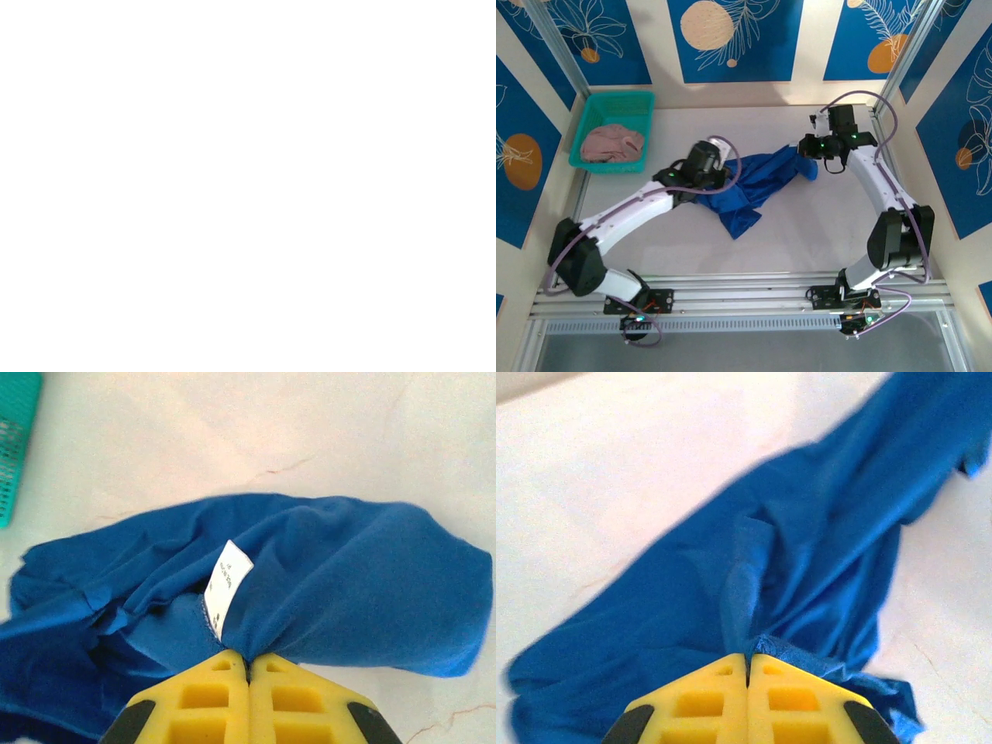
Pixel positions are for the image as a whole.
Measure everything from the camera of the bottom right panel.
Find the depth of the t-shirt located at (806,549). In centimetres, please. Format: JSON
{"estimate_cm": 27.5}
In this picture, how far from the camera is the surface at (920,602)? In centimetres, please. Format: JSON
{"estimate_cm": 28.5}
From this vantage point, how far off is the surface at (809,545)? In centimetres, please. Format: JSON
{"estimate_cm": 27.7}
